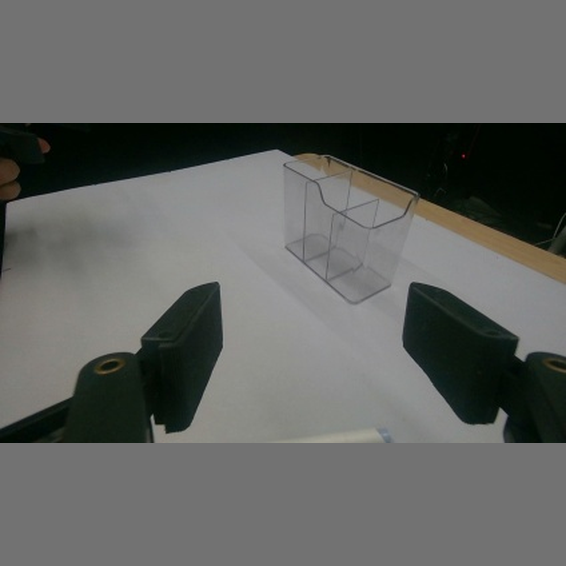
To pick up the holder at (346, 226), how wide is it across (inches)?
5.2

